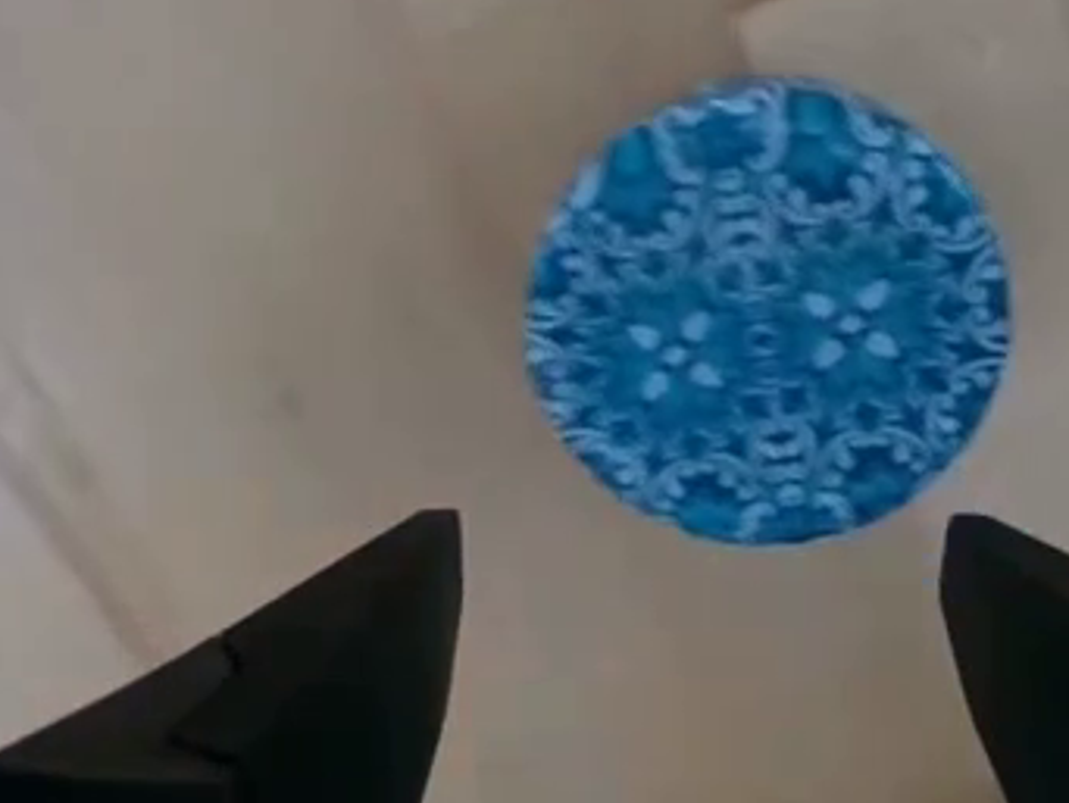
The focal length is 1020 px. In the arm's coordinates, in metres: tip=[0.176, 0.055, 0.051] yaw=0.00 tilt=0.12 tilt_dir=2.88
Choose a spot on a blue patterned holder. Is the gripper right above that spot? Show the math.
Blue patterned holder: pixel (770, 298)
Going straight down, the gripper lands at: (721, 459)
Error right in the image ≈ 0.005 m
Error up in the image ≈ 0.022 m
Image right, in the arm's axes = (cos(yaw), sin(yaw)) = (cos(0.00), sin(0.00)) = (1.000, 0.000)
Image up, in the arm's axes = (-sin(yaw), cos(yaw)) = (0.000, 1.000)
Move = error right × image right + error up × image up = 0.005 × (1.000, 0.000) + 0.022 × (0.000, 1.000) = (0.005, 0.022) m
Goal = tip + move = (0.176, 0.055) + (0.005, 0.022) = (0.181, 0.077) m
Length of the move = √(0.005² + 0.022²) = 0.023 m
Lined up (within 0.02 m)? 0.023 ≥ 0.02, so no
